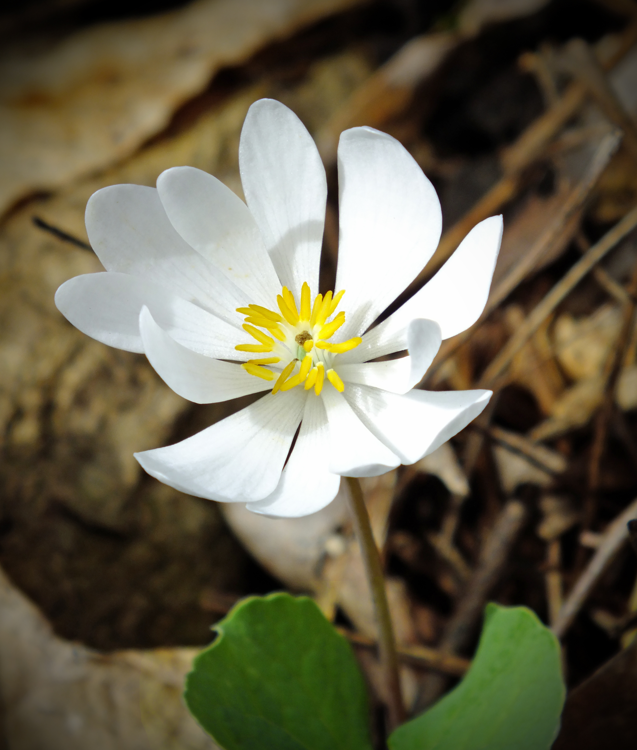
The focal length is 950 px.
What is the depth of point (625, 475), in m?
0.120
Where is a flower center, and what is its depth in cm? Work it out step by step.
Location: (296, 340)
Edges: (234, 348), (359, 337)
Size in the image = √((359 - 234)² + (348 - 337)²) = 125 px
Real size ≈ 1.3 cm
Depth = focal length · real size / size in the image = 950 · 1.3 / 125 = 9.9 cm
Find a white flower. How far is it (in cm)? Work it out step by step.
Location: (286, 321)
Edges: (88, 201), (472, 417)
Size in the image = √((472 - 88)² + (417 - 201)²) = 441 px
Real size ≈ 4.5 cm
Depth = focal length · real size / size in the image = 950 · 4.5 / 441 = 9.7 cm
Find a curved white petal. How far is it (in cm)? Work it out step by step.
Location: (380, 223)
Edges: (359, 334), (384, 133)
Size in the image = √((384 - 359)² + (334 - 133)²) = 203 px
Real size ≈ 2.1 cm
Depth = focal length · real size / size in the image = 950 · 2.1 / 203 = 9.8 cm
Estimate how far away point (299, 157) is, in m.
0.099
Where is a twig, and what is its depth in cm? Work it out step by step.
Location: (537, 246)
Edges: (428, 379), (617, 136)
Size in the image = √((617 - 428)² + (379 - 136)²) = 308 px
Real size ≈ 3.8 cm
Depth = focal length · real size / size in the image = 950 · 3.8 / 308 = 11.7 cm
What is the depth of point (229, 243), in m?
0.102
